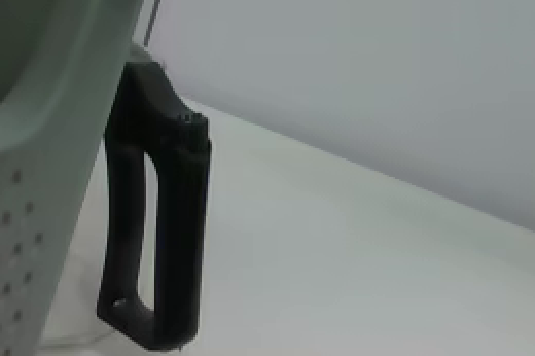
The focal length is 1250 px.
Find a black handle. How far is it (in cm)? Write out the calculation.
Position in the image: (151, 124)
Endpoints: (148, 348), (162, 69)
Size in pixels = √((162 - 148)² + (348 - 69)²) = 279 px
Physical size ≈ 10.8 cm
Depth = focal length × physical size / size in pixels = 1250 × 10.8 / 279 = 48.4 cm
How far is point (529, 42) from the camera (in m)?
0.872
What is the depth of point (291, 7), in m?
0.916
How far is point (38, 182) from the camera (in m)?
0.281
